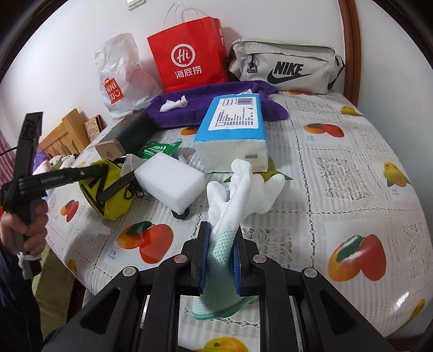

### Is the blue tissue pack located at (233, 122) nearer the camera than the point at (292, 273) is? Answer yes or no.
No.

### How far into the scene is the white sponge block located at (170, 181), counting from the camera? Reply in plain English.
The distance from the camera to the white sponge block located at (170, 181) is 18.4 centimeters.

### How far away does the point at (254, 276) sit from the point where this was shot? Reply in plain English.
From the look of it, the point at (254, 276) is 6.8 centimeters from the camera.

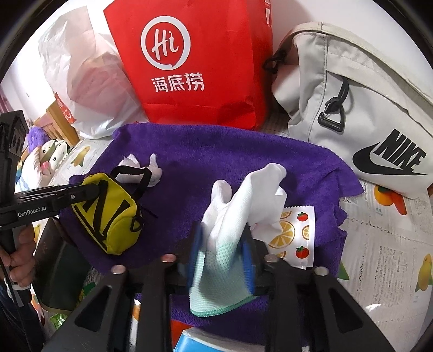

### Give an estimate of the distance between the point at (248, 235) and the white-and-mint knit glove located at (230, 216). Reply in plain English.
A string stretched from the point at (248, 235) to the white-and-mint knit glove located at (230, 216) would measure 1.7 centimeters.

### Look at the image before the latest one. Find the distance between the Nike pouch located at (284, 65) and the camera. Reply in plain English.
Looking through the camera, the Nike pouch located at (284, 65) is about 36.9 centimeters away.

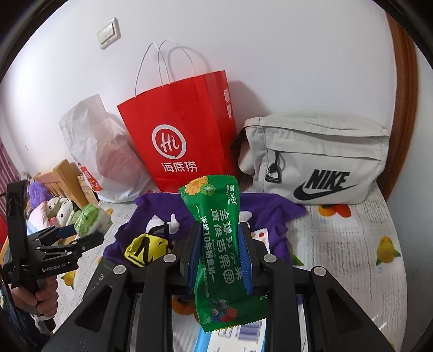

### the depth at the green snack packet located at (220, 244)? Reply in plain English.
The range from the camera to the green snack packet located at (220, 244) is 10.9 centimeters.

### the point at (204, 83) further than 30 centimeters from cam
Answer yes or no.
No.

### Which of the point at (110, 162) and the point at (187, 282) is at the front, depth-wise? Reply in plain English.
Comparing the point at (110, 162) and the point at (187, 282), the smaller distance from the camera belongs to the point at (187, 282).

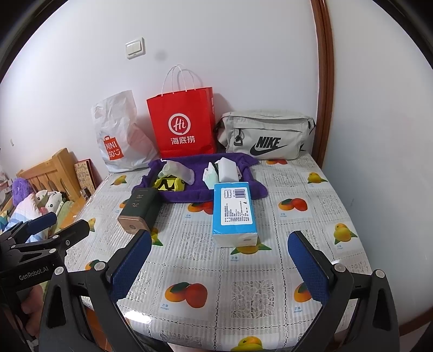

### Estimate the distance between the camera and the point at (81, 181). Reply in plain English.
From the viewpoint of this photo, the point at (81, 181) is 81.2 centimeters away.

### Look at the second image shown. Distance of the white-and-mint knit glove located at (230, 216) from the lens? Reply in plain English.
The z-distance from the camera to the white-and-mint knit glove located at (230, 216) is 10.3 centimeters.

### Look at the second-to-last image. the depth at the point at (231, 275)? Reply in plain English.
The distance from the camera to the point at (231, 275) is 9.6 centimeters.

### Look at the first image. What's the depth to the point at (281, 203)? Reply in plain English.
The point at (281, 203) is at a depth of 18.1 centimeters.

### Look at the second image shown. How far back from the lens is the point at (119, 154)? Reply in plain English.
The point at (119, 154) appears at a camera distance of 23.9 centimeters.

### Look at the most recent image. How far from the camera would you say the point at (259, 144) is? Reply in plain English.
The distance from the camera to the point at (259, 144) is 58.2 centimeters.

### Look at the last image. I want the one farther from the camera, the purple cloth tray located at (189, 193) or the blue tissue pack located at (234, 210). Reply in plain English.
Of the purple cloth tray located at (189, 193) and the blue tissue pack located at (234, 210), the camera is farther from the purple cloth tray.

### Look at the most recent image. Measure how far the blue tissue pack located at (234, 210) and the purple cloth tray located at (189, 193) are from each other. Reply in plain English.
The distance of the blue tissue pack located at (234, 210) from the purple cloth tray located at (189, 193) is about 14.9 centimeters.

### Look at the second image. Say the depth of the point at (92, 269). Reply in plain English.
Measured from the camera, the point at (92, 269) is 15.3 centimeters away.

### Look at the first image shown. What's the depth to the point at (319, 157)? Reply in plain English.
From where the picture was taken, the point at (319, 157) is about 21.7 centimeters away.

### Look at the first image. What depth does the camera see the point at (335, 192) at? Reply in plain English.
The distance between the camera and the point at (335, 192) comes out to 17.3 centimeters.

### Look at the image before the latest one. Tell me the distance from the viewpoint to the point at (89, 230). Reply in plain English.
From where the picture was taken, the point at (89, 230) is about 17.0 centimeters away.

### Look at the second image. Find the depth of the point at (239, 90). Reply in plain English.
The camera depth at the point at (239, 90) is 18.1 centimeters.

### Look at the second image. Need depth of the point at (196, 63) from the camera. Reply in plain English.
The point at (196, 63) has a depth from the camera of 16.5 centimeters.

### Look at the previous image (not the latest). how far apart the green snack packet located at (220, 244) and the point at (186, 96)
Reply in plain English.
The green snack packet located at (220, 244) and the point at (186, 96) are 25.5 centimeters apart.

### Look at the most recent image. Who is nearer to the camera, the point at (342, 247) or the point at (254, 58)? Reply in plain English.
Comparing how far the point at (342, 247) and the point at (254, 58) are from the camera, the nearer is the point at (342, 247).

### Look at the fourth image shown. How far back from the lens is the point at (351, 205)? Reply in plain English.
From the lens, the point at (351, 205) is about 50.4 centimeters away.

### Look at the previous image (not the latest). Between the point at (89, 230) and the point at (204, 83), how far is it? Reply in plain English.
Straight-line distance, the point at (204, 83) to the point at (89, 230): 28.6 centimeters.

